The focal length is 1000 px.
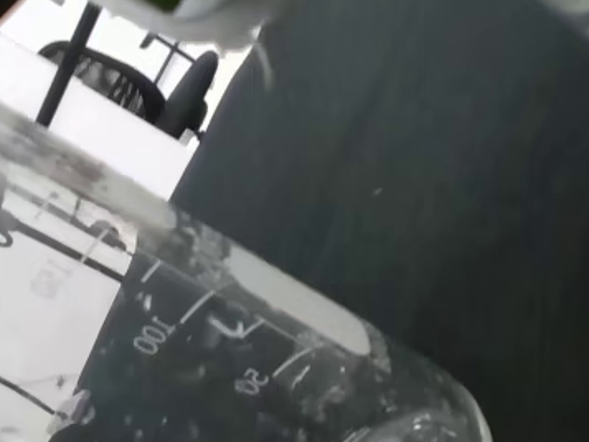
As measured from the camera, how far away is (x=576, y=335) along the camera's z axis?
0.124m

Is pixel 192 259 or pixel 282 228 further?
pixel 282 228

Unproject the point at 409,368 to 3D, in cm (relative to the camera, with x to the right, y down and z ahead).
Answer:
(1.5, 1.9, 12.6)

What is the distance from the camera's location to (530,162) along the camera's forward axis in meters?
0.163

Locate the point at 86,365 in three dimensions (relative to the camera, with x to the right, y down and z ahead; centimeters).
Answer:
(-2.1, 1.5, 10.4)

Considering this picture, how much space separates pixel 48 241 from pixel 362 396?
0.131 ft

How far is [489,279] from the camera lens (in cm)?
15.4

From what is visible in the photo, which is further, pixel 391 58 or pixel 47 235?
pixel 391 58

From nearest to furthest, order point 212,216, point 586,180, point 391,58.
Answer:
point 586,180 → point 391,58 → point 212,216

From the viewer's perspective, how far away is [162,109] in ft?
11.291

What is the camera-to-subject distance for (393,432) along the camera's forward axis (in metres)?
0.117

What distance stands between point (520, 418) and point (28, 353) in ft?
0.200

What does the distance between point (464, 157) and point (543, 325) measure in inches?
2.50

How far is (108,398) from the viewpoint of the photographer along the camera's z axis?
0.342 feet

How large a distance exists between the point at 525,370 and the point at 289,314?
3.4 cm

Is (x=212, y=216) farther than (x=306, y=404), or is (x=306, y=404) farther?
(x=212, y=216)

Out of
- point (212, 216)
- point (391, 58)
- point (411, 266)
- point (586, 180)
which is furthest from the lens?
point (212, 216)

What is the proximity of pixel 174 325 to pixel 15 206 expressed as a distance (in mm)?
20

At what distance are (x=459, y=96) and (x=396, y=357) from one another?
98 millimetres

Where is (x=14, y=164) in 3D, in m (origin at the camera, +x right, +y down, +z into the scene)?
(-0.029, -0.006, 0.108)

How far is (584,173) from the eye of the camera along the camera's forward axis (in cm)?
14.6

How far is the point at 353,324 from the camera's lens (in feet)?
0.412

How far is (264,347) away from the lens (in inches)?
4.49
